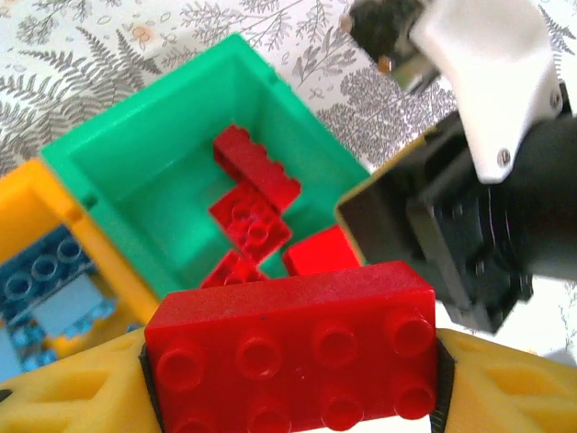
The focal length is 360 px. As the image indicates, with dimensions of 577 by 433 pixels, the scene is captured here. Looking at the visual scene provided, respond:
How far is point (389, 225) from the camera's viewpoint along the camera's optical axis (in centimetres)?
13.9

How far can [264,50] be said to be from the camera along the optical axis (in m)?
0.288

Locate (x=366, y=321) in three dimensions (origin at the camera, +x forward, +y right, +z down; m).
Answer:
(0.078, 0.017, 0.023)

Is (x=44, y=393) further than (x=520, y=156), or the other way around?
(x=520, y=156)

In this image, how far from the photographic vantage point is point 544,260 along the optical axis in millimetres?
111

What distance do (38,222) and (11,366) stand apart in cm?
7.5

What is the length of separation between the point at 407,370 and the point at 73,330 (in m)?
0.190

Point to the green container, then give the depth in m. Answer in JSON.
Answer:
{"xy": [132, 180], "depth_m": 0.229}

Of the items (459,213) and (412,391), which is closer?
(412,391)

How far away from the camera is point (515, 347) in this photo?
0.264 m

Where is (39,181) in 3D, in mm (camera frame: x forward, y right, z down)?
(165, -115, -16)

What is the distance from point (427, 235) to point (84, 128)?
161 mm

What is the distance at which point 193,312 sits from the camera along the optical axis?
0.263 feet

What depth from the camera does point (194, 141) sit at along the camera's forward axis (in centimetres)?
24.4

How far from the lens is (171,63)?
27.3 centimetres

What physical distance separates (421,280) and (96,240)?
143 mm

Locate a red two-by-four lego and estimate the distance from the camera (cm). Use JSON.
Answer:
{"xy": [288, 330], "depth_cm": 7.7}

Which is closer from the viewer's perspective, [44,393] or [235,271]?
[44,393]

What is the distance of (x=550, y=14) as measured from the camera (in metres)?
0.348
